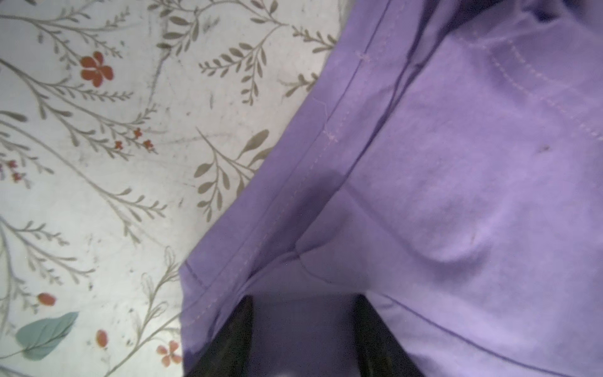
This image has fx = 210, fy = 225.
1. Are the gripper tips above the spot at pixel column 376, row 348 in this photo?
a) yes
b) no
a)
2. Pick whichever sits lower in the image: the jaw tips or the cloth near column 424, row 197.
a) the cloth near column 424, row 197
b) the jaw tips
b)
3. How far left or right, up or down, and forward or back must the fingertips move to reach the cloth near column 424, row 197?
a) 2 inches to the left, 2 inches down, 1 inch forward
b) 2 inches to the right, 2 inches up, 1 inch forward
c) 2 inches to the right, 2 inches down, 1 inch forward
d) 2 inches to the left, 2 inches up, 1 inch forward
b)
